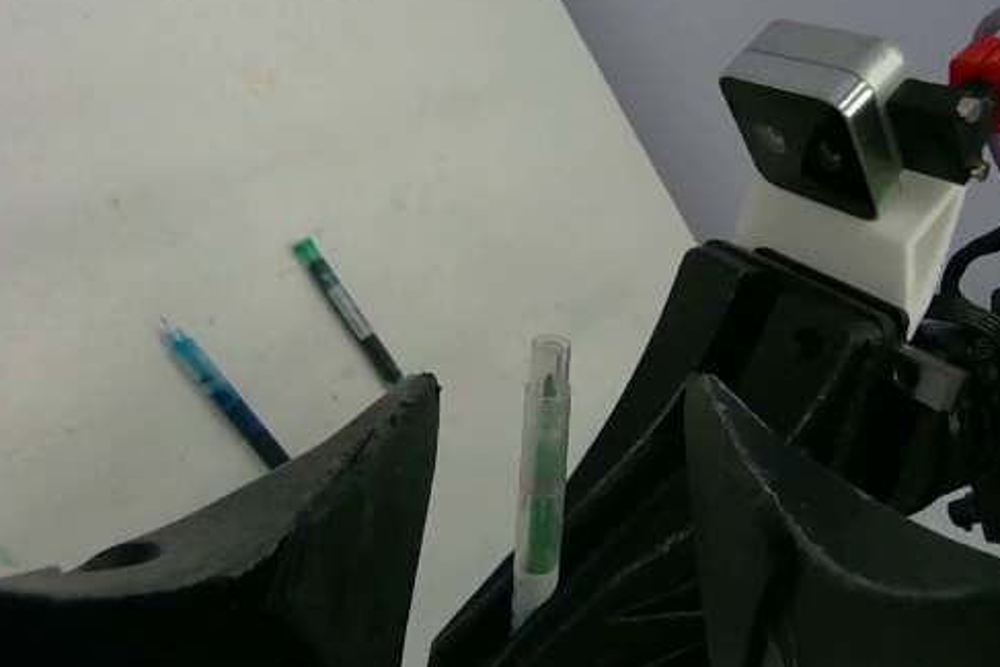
Give the lateral move that would center the gripper on the pen at [185, 349]. In cm, please. Format: JSON Positive means right.
Answer: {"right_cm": -17.5}
Tell me the along-axis distance from the gripper's tips to the pen at [185, 349]. In cm, please. Format: JSON
Answer: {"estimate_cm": 11.7}
